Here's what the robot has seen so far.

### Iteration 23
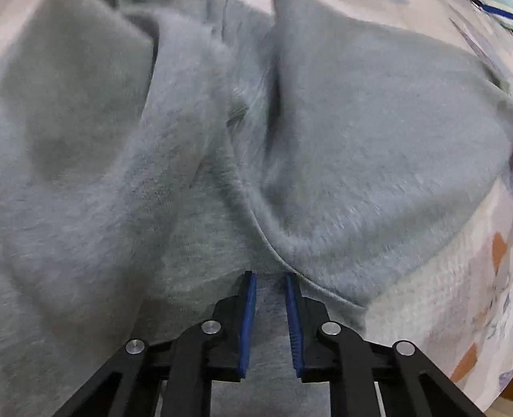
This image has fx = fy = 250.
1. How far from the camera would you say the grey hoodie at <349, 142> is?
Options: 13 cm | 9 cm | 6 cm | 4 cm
13 cm

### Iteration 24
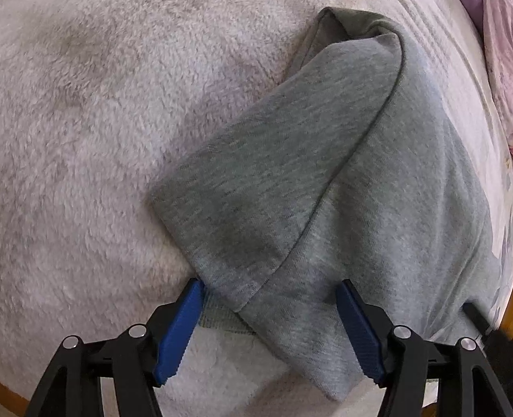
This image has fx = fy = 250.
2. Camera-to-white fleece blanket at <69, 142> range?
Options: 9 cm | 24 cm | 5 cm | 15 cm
9 cm
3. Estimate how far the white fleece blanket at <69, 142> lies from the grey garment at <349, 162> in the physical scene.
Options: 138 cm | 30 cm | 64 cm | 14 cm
14 cm

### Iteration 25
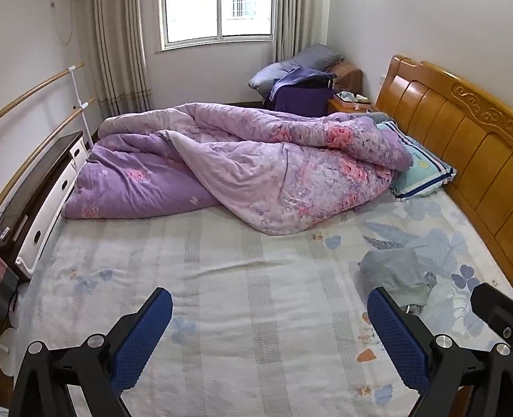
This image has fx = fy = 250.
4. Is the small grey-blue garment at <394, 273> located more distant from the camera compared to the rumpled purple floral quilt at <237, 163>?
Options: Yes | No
No
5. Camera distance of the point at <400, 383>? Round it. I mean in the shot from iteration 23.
5 cm

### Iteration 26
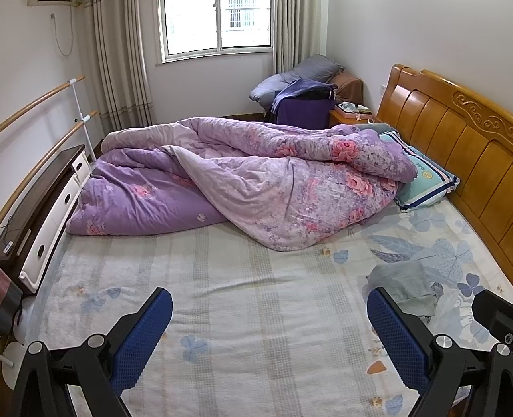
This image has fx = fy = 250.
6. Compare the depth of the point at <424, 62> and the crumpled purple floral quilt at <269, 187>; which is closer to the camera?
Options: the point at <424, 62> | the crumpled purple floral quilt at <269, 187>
the crumpled purple floral quilt at <269, 187>
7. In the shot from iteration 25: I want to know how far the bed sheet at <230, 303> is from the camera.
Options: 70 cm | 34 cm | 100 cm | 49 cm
70 cm
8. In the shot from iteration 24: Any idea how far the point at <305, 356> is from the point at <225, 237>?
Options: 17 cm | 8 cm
8 cm
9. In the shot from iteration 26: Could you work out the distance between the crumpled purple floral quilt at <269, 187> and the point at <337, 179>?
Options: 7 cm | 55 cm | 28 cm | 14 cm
28 cm
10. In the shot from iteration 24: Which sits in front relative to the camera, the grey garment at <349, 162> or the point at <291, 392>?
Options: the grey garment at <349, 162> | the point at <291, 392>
the grey garment at <349, 162>
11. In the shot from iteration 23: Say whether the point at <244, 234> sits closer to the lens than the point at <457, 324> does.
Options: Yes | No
Yes
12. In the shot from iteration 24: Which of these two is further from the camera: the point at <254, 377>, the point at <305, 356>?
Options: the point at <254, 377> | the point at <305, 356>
the point at <254, 377>
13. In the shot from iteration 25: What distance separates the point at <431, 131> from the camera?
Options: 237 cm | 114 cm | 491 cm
114 cm
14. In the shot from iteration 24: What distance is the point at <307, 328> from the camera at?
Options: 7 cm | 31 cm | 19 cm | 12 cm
12 cm
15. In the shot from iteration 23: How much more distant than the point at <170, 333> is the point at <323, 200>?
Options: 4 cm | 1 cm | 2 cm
2 cm
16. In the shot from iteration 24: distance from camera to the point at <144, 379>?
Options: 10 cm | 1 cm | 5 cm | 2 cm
5 cm
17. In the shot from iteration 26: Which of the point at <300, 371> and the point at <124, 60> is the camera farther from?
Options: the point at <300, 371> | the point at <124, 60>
the point at <124, 60>
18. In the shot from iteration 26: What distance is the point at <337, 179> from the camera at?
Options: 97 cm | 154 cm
97 cm
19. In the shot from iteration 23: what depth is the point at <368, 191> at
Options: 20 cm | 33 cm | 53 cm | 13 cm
13 cm
